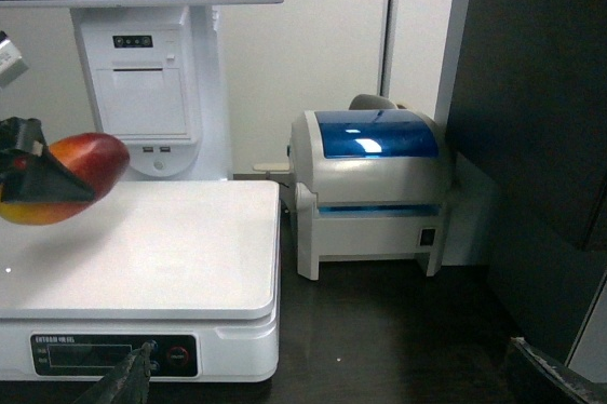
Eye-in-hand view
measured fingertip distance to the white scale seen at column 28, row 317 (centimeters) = 31.1
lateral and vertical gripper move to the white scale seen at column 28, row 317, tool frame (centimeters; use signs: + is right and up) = (-20.8, -13.5)
